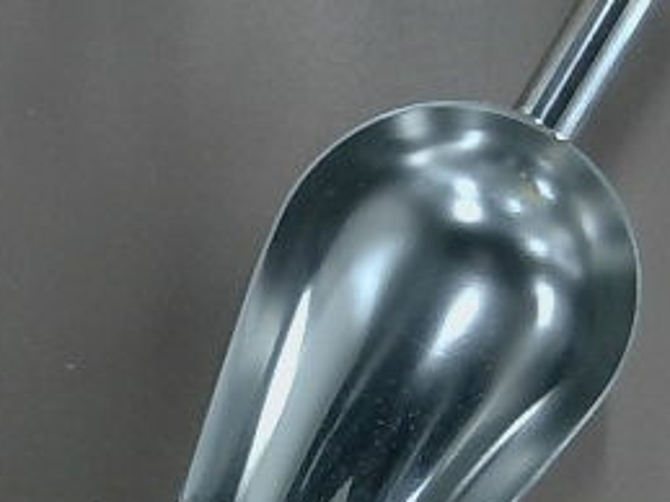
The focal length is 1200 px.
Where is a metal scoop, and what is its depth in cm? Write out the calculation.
Location: (435, 324)
Edge pixels: (343, 139), (638, 266)
Size in pixels = sqrt((638 - 343)**2 + (266 - 139)**2) = 321 px
Real size ~ 8.2 cm
Depth = focal length * real size / size in pixels = 1200 * 8.2 / 321 = 30.7 cm
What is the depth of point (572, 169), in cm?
30.1
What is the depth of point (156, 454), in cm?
34.2
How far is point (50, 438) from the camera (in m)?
0.34
